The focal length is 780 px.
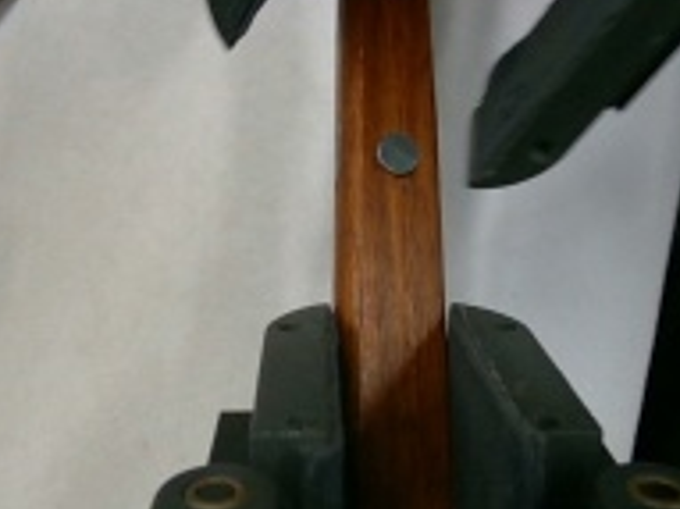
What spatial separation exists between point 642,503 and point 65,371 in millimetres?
116

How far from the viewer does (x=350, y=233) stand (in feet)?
0.29

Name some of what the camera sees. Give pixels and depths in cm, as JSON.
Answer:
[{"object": "riveted wooden handle", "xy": [386, 211], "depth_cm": 9.0}]

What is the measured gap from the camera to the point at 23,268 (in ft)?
0.50

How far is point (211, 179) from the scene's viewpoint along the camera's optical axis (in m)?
0.16

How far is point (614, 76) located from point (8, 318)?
117 millimetres

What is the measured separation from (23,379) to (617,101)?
0.12 m

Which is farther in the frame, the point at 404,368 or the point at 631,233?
the point at 631,233

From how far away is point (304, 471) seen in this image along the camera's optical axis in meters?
0.07

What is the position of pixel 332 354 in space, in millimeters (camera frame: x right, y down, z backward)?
(-1, 11, -83)

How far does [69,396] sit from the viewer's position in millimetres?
147

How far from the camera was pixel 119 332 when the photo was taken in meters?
0.15

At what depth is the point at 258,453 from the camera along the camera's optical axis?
6.8cm

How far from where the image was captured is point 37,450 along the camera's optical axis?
14.3 cm

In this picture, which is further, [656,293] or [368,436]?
[656,293]

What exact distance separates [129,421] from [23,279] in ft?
0.12

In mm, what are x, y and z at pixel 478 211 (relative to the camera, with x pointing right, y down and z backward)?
(28, -8, -160)
